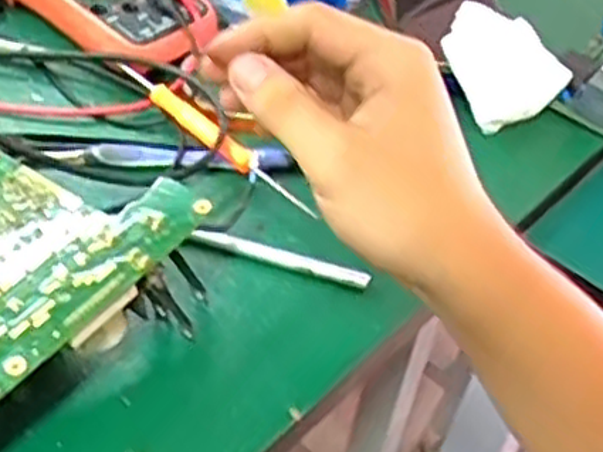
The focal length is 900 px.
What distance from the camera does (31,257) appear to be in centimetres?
34.8

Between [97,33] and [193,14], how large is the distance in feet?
0.20

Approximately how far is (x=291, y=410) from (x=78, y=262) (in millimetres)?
109

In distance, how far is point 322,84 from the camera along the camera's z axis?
390 millimetres

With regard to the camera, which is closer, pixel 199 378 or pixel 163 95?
pixel 199 378

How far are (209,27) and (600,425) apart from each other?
326 mm

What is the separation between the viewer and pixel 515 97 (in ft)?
1.76

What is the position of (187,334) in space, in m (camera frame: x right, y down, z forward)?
(-0.050, 0.048, 0.400)

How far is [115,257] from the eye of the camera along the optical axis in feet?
1.14

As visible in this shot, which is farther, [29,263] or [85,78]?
[85,78]

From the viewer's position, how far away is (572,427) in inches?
13.56

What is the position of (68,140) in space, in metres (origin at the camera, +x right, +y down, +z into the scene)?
(-0.130, -0.048, 0.496)

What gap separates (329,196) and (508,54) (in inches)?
10.29

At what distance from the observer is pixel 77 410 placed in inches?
14.57

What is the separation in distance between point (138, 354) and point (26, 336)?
3.17 inches

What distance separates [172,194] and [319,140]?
78 millimetres

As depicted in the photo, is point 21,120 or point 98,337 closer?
point 98,337

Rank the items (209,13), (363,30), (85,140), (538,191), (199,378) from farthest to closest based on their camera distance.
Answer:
1. (538,191)
2. (209,13)
3. (85,140)
4. (199,378)
5. (363,30)

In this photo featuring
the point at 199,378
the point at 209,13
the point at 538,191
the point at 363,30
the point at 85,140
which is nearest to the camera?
the point at 363,30

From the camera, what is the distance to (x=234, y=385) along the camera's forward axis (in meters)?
0.39

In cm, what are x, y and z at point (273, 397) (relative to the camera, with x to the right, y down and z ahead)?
(-1.2, 7.2, 38.7)

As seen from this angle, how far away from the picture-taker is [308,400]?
0.39 meters

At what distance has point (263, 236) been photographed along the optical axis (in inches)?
18.29
